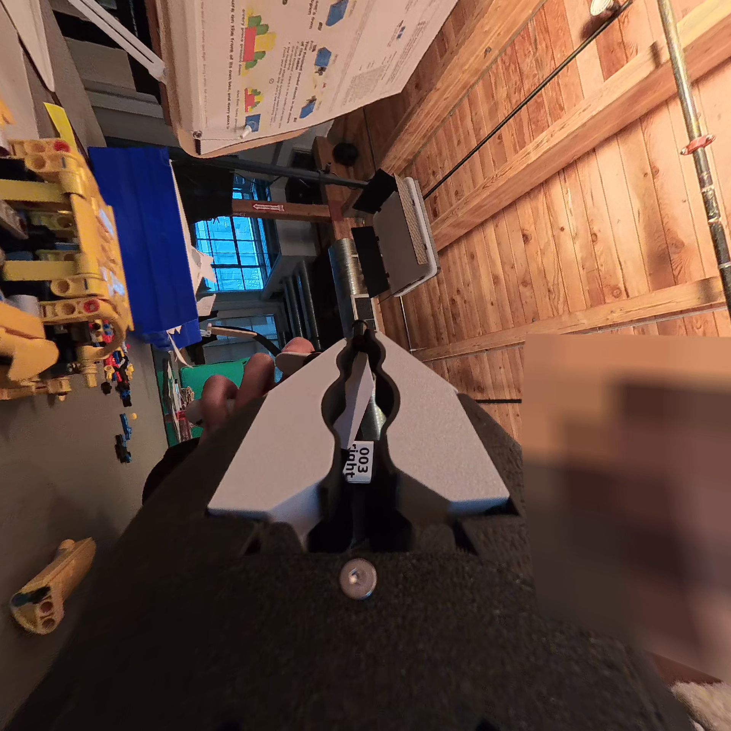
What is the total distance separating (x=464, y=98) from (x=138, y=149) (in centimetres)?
367.9

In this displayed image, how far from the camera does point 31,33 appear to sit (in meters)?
0.301

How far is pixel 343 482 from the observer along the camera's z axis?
260 millimetres

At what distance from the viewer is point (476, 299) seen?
10.765 feet

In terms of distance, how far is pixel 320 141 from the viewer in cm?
483.7

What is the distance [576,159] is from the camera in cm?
226.5

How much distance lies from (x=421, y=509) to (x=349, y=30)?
564 millimetres

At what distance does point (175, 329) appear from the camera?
60.5 centimetres

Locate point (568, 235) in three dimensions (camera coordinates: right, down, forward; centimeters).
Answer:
(158.8, -101.5, 239.3)

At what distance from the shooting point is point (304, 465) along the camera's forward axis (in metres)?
0.073

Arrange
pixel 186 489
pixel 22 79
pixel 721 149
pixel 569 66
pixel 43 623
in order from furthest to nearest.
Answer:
1. pixel 569 66
2. pixel 721 149
3. pixel 22 79
4. pixel 43 623
5. pixel 186 489

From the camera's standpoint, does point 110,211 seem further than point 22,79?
No

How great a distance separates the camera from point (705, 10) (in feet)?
4.537

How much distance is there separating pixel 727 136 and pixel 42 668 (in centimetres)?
288.6

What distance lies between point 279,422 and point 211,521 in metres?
0.029

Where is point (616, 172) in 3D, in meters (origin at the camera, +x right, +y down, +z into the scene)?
(1.689, -1.299, 2.066)

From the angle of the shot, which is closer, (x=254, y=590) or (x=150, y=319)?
(x=254, y=590)
